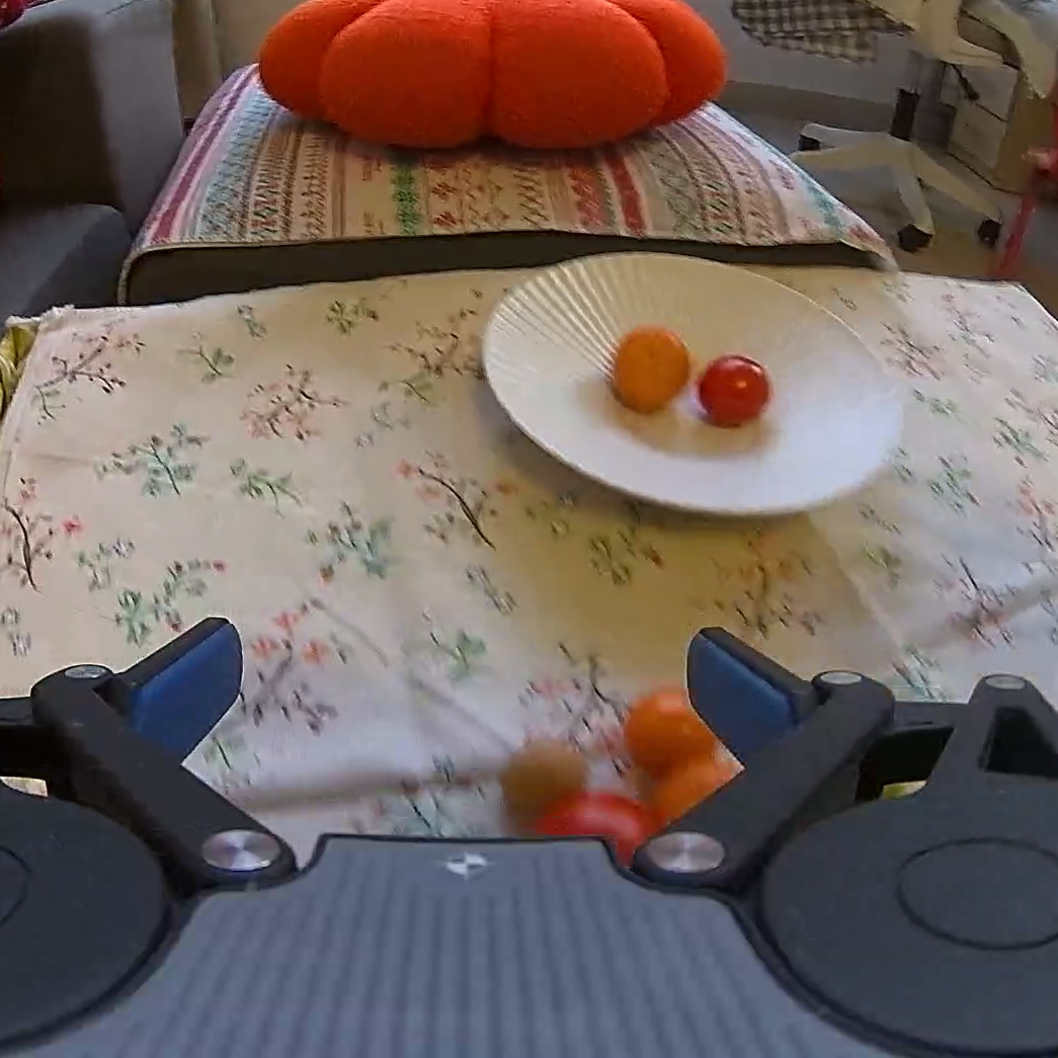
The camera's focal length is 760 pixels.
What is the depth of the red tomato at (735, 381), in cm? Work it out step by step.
Real size ≈ 3.7 cm
Edge pixels: (735, 354), (735, 427)
Size in the image = 427 - 354 = 73 px
Depth = focal length × real size / size in the image = 760 × 3.7 / 73 = 38.5 cm
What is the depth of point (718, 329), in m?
0.412
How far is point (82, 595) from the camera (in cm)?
28.6
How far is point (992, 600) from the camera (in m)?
0.291
